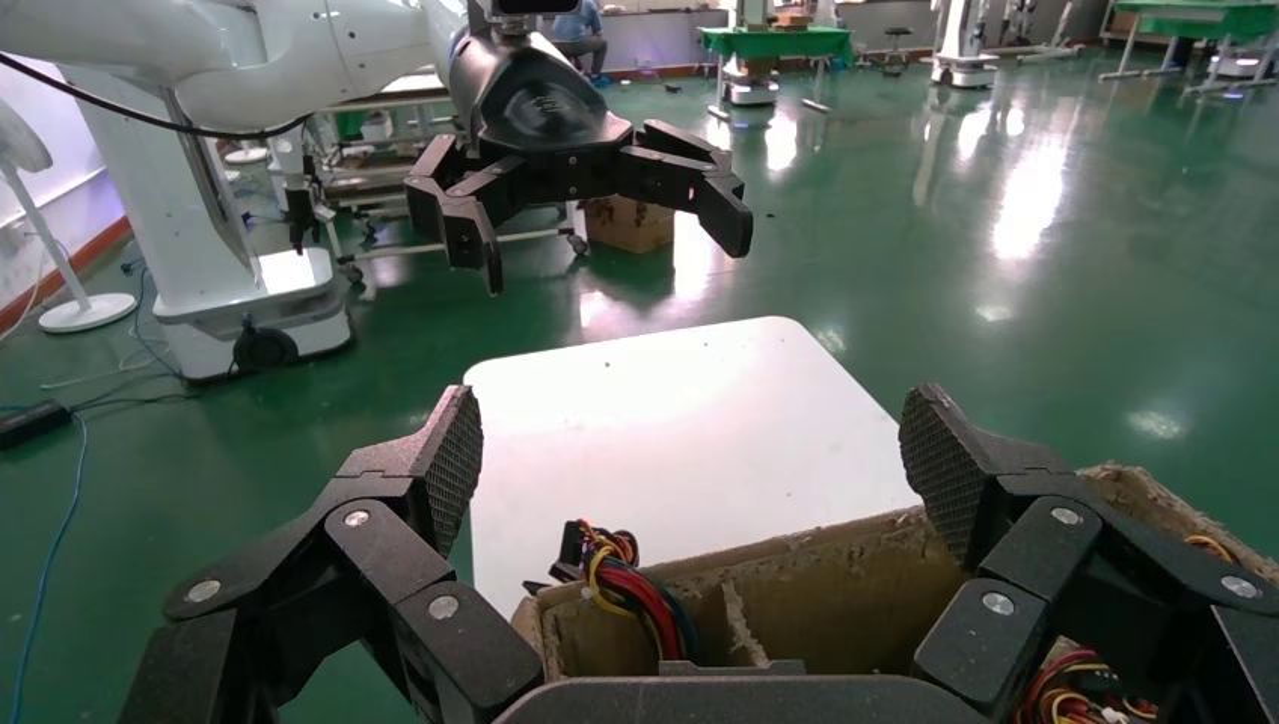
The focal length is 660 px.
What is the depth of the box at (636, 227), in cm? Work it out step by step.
Physical span ≈ 48.2 cm
Edge pixels: (585, 214), (672, 236)
Apparent span = √((672 - 585)² + (236 - 214)²) = 90 px
Depth = focal length × physical span / apparent span = 660 × 48.2 / 90 = 353.5 cm
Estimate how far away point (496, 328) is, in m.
2.608
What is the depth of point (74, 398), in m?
2.248
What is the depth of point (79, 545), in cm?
167.1
